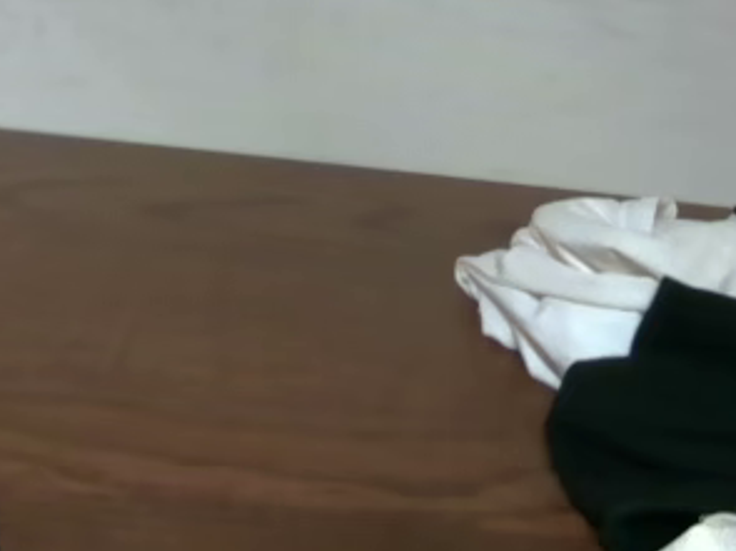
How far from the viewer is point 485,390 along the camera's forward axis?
0.400 metres

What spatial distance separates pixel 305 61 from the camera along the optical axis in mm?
574

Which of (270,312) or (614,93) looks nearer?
(270,312)

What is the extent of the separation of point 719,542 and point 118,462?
0.751 feet

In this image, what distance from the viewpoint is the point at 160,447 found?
344 millimetres

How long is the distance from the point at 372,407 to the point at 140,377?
109 mm

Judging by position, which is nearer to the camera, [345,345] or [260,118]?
[345,345]

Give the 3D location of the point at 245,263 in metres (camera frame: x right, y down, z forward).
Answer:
(-0.072, -0.008, 0.482)

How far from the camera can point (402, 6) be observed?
0.552 meters

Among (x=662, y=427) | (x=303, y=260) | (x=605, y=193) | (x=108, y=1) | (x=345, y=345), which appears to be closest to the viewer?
(x=662, y=427)

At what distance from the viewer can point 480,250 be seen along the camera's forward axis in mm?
524

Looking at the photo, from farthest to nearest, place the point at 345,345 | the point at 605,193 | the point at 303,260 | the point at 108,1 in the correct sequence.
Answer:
the point at 605,193, the point at 108,1, the point at 303,260, the point at 345,345

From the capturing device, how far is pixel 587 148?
603mm

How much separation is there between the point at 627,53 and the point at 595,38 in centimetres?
2.6

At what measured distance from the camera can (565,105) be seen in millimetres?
585

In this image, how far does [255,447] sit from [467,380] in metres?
0.114

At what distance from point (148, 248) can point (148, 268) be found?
0.077 ft

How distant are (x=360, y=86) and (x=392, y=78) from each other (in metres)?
0.024

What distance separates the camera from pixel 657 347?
13.95 inches

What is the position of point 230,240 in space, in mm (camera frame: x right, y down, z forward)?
(-84, -22, 505)

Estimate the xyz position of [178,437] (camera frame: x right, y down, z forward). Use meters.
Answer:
(-0.081, 0.069, 0.349)

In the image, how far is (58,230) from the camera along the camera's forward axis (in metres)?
0.492
